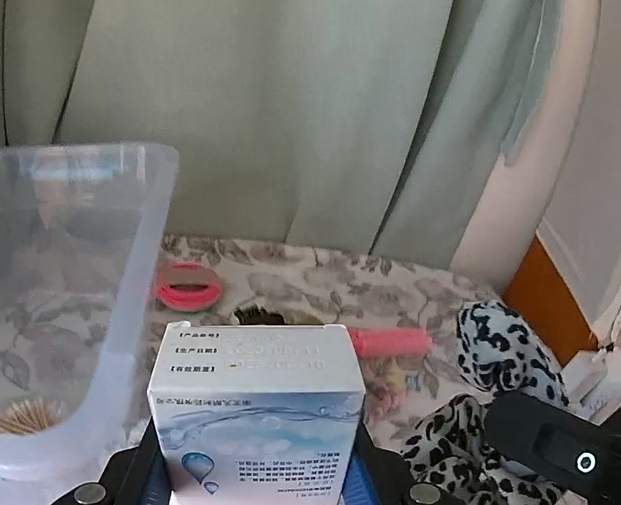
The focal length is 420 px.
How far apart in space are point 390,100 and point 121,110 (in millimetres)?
273

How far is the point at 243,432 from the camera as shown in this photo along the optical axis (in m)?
0.086

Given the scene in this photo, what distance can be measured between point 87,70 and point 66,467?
1.230ft

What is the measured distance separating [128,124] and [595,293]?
1.751 feet

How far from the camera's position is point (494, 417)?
109mm

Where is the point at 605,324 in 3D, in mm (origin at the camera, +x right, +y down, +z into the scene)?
(332, 64, 375)

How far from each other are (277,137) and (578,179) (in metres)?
0.368

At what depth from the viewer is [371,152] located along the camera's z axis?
0.447 metres

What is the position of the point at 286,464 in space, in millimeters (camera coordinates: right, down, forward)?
(-5, 51, 92)

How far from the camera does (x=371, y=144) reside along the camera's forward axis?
17.31 inches

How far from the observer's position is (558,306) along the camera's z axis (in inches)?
17.57

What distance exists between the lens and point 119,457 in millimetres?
84

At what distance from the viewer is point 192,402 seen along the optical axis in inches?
3.19

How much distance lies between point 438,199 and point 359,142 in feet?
0.451

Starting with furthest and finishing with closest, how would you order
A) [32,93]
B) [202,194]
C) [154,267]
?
[202,194] → [32,93] → [154,267]

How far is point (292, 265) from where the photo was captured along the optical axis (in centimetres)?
51.2

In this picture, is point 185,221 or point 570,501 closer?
point 570,501

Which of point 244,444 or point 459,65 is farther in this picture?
point 459,65

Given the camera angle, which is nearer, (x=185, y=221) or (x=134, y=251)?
(x=134, y=251)

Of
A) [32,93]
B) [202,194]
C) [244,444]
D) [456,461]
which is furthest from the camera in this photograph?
[202,194]

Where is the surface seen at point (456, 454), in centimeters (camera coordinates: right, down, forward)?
(4.9, 6.2, 11.6)

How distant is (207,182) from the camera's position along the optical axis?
1.505 feet

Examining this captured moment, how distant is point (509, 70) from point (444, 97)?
0.090m
